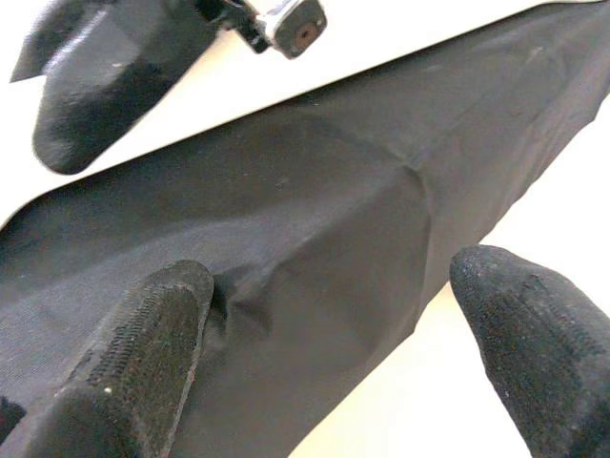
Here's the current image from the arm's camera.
> Nearer to camera: pixel (523, 362), or the cloth at (315, 219)?
Pixel (523, 362)
> Nearer to camera: pixel (34, 243), or pixel (433, 174)?
Pixel (34, 243)
> Nearer to camera: pixel (282, 290), or pixel (502, 21)?
Pixel (282, 290)
> Nearer to camera: pixel (335, 79), or pixel (247, 241)?
Pixel (247, 241)
> Estimate the real-world distance between pixel (433, 174) and the cloth at (315, 219). Spell it out.
Seven centimetres
> How far do you reckon pixel (502, 21) is from pixel (523, 362)? Spell it out.
Thirty-two centimetres
